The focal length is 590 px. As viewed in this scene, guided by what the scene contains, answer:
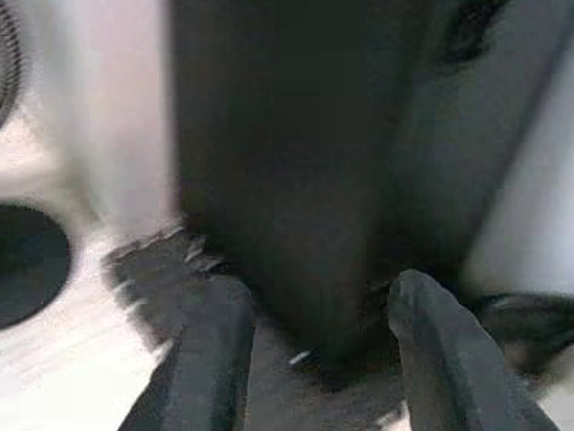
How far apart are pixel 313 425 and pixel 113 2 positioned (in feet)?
2.368

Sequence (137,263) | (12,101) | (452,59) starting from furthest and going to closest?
(137,263)
(12,101)
(452,59)

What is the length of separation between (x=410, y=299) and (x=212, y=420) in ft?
0.131

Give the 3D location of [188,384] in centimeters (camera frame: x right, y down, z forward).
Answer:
(-1.2, 2.1, 7.3)

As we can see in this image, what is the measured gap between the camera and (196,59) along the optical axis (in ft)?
2.879

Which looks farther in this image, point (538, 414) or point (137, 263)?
point (137, 263)

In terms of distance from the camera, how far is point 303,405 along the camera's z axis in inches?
38.58

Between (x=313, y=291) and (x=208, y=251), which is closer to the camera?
(x=313, y=291)

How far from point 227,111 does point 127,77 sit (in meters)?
0.182

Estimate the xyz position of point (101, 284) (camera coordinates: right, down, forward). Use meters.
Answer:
(-0.343, 0.128, 1.088)

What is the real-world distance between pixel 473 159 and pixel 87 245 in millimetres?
733

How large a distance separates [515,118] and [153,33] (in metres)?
0.554

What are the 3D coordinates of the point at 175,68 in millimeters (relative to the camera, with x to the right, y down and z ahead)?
(-177, -233, 930)

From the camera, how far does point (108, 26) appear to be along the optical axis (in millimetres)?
860

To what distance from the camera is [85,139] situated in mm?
1016

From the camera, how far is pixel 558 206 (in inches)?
37.81

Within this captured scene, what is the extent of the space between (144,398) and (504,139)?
0.875 meters

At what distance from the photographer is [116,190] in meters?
1.063

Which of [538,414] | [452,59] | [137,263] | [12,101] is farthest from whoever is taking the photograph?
[137,263]

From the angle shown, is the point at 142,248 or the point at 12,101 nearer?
the point at 12,101

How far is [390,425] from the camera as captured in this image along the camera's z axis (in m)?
0.990

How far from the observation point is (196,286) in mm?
1098

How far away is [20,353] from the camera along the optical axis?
97.9cm
